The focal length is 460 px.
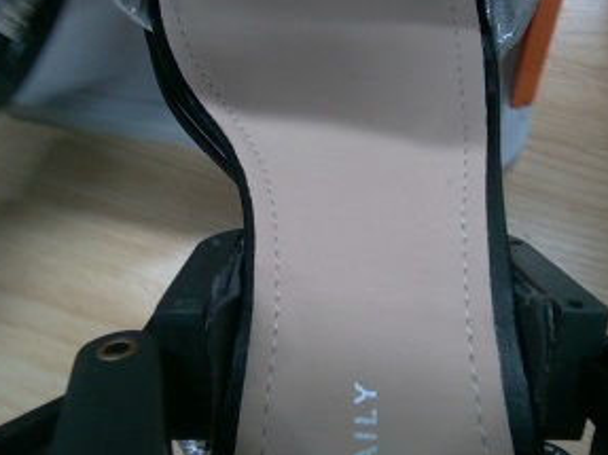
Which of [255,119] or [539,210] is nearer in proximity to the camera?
[255,119]

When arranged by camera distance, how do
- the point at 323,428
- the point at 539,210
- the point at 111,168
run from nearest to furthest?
the point at 323,428
the point at 539,210
the point at 111,168

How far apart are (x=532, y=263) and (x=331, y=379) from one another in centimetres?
4.0

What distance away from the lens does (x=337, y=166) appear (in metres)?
0.08

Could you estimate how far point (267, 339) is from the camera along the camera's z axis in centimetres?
7.0

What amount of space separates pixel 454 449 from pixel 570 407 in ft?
0.07

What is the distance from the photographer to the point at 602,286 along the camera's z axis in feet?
0.46

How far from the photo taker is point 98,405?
5.5cm

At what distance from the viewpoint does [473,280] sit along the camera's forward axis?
72 millimetres

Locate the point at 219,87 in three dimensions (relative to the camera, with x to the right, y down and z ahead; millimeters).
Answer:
(-16, -27, 90)

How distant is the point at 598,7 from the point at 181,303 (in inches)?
7.76

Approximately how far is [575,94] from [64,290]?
0.20 metres

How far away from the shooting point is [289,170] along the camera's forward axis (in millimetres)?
82

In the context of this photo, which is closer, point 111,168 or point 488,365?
point 488,365

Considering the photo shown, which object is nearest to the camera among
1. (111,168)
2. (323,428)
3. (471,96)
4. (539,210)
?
(323,428)

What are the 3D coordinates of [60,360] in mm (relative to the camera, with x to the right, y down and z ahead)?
(-89, 49, 169)

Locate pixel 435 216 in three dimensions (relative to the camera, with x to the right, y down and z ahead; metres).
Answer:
(0.022, -0.002, 0.077)

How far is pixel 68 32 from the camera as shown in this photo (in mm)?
217

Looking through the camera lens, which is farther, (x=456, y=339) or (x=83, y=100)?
(x=83, y=100)

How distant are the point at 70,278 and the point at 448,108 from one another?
15.7cm

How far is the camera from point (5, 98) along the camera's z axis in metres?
0.14

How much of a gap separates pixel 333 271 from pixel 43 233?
0.527 feet

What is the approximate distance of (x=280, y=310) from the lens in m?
0.07
